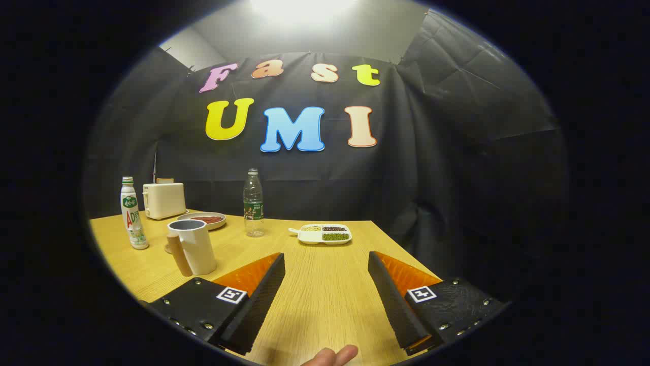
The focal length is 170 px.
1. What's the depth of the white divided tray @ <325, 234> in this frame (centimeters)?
That's 43.9 cm.
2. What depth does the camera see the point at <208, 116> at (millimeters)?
I'd say 732 mm.
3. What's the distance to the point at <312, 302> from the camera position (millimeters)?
The point at <312, 302> sits about 183 mm away.
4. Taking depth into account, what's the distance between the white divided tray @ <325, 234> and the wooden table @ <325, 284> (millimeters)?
That's roughly 208 mm.
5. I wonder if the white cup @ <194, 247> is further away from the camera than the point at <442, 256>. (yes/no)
No
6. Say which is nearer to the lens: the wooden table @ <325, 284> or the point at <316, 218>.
The wooden table @ <325, 284>.
